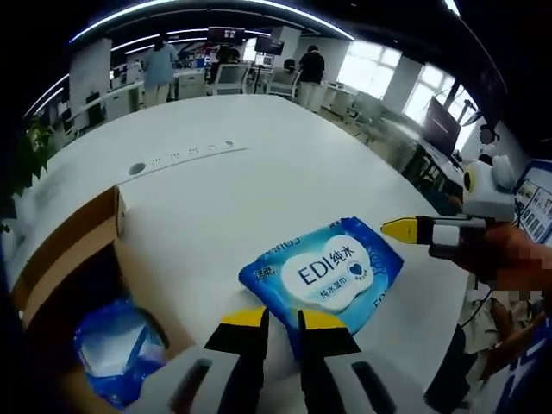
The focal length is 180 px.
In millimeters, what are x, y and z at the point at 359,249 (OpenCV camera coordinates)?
(89, 30, 202)

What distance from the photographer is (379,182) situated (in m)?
0.416

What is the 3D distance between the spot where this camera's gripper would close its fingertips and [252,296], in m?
0.070

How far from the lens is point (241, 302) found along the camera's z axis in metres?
0.175

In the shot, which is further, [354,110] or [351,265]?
[354,110]

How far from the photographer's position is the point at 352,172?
0.403m

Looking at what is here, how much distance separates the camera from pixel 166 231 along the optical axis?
20.3 cm

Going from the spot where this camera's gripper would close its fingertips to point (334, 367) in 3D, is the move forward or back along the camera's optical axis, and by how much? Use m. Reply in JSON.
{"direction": "back", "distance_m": 0.074}

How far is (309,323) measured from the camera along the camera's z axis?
0.087 meters

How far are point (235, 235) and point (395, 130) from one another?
191.6 cm

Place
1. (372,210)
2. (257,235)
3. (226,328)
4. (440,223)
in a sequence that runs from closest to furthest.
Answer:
(226,328)
(440,223)
(257,235)
(372,210)

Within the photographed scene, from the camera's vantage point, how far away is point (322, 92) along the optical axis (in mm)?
2772

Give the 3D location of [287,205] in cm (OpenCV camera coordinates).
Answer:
(0.5, -2.9, 27.9)

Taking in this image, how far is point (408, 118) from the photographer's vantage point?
2.603 m

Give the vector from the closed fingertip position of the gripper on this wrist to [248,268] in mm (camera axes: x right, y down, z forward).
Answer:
(-29, -11, 35)

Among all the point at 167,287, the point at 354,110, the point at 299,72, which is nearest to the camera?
the point at 167,287

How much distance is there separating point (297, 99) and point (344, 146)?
2875 millimetres

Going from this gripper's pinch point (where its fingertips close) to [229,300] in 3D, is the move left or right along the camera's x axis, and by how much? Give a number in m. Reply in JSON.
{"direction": "left", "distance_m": 0.054}

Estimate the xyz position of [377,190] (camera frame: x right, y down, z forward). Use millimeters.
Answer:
(220, -82, 385)

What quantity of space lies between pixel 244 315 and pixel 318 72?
3322 mm

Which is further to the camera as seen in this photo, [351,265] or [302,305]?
[351,265]

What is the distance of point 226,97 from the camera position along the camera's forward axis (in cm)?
67.0

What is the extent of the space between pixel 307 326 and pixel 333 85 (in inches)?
183.99

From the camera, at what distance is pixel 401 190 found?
42.9 cm

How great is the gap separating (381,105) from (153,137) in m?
4.197

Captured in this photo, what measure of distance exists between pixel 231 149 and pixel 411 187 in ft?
1.760

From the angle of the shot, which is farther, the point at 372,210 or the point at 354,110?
the point at 354,110
